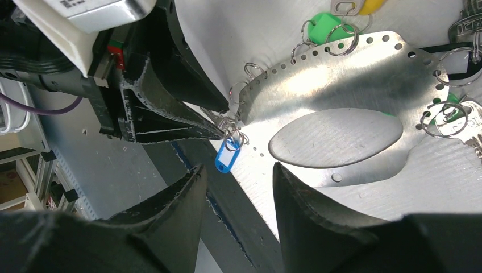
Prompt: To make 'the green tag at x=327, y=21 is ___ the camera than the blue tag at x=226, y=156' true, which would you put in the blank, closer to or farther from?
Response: closer to

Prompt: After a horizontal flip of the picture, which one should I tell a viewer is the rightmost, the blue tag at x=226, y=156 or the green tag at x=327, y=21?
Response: the blue tag

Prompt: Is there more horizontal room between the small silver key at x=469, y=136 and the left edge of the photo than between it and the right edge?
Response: yes

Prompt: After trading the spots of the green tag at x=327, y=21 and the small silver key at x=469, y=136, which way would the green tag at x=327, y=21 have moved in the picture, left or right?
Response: right

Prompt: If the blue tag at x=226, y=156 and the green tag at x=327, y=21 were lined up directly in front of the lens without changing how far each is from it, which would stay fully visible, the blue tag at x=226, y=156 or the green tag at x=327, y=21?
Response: the green tag

